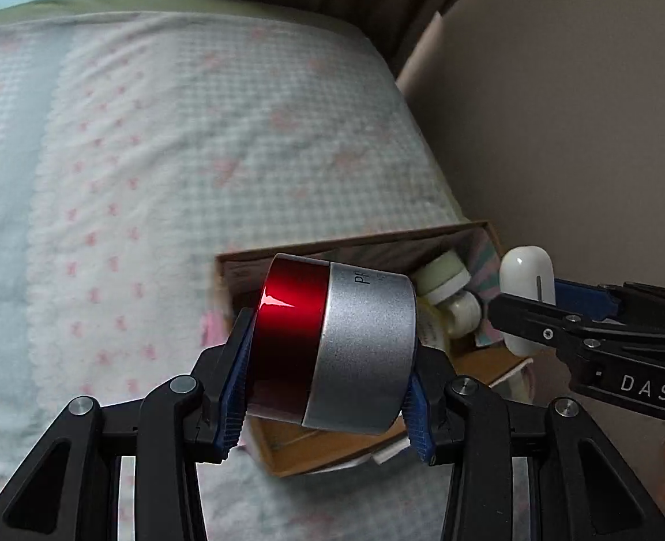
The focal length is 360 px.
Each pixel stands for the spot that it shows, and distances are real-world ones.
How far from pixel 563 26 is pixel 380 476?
2.448 feet

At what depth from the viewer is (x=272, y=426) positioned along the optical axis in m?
0.312

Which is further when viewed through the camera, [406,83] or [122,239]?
[406,83]

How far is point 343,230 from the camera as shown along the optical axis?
1.413 ft

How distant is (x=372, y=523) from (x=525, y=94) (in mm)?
720

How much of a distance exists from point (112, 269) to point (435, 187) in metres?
0.452

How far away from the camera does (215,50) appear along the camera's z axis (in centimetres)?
45.3

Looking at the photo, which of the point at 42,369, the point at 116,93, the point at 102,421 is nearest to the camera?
the point at 102,421

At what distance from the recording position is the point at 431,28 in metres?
0.694

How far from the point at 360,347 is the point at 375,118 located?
1.693 feet

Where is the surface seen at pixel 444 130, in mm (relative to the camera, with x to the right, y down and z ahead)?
(262, -319, 748)

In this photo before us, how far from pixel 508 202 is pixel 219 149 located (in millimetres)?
545

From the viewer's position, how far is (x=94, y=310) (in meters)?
0.286

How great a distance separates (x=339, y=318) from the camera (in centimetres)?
9.0

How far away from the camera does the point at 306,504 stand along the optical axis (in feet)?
0.973

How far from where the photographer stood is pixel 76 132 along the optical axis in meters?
0.325

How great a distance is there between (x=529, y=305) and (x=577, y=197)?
508mm

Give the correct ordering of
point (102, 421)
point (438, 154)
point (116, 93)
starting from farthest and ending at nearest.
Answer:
point (438, 154) → point (116, 93) → point (102, 421)

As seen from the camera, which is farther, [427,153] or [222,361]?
[427,153]

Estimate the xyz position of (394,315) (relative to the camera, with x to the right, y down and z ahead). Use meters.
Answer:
(0.016, 0.012, 0.092)

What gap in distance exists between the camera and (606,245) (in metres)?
0.469

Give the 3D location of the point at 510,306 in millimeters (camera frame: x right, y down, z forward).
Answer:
(84, 19, 154)

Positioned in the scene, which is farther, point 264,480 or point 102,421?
point 264,480
